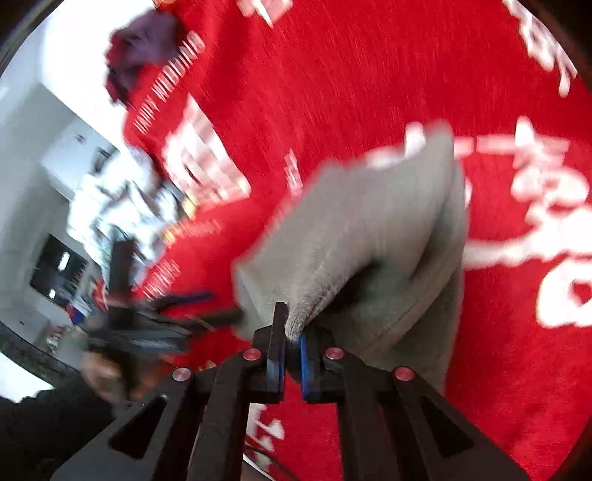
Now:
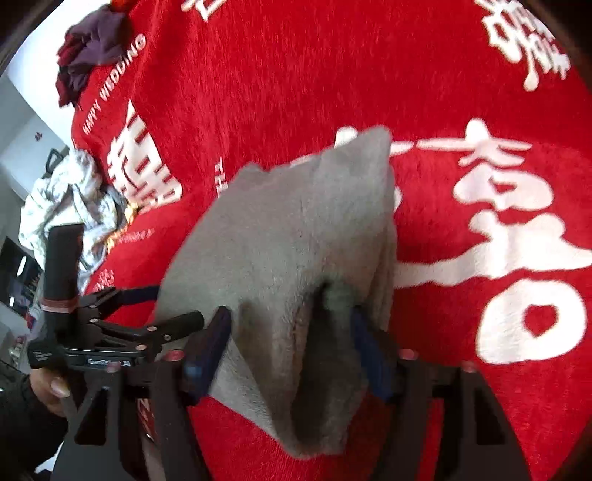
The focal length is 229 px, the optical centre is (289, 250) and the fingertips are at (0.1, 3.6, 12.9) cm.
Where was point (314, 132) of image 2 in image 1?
[386, 131]
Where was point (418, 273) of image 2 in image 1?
[486, 255]
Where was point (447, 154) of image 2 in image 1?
[503, 156]
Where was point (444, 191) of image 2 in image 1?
[502, 186]
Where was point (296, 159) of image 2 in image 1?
[371, 155]
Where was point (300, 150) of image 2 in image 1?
[375, 147]
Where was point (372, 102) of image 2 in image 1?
[437, 105]
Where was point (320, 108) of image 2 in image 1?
[391, 110]
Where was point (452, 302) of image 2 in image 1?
[514, 279]
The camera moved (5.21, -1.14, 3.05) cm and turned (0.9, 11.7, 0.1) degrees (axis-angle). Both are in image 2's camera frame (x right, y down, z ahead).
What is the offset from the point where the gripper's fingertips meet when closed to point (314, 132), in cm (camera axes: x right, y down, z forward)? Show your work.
Same point in image 1: (386, 131)
Lens distortion: too large to triangulate
Depth ≈ 29.2 cm
Right of the camera ≈ 3.5 cm
Down from the camera ≈ -16.8 cm
Offset = (right, down, depth) - fingertips = (3.5, -16.8, 29.2) - (0.1, 3.6, 12.9) = (3.4, -20.4, 16.3) cm
Is that point where the fingertips would close? no
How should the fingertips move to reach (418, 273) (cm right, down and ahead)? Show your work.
Same point in image 1: (486, 255)
Lens distortion: too large to triangulate
Depth ≈ 15.5 cm
Right of the camera ≈ 9.9 cm
Down from the camera ≈ 1.8 cm
Offset = (right, down, depth) - fingertips = (9.9, 1.8, 15.5) - (0.1, 3.6, 12.9) = (9.8, -1.8, 2.6) cm
Is that point where the fingertips would close? no
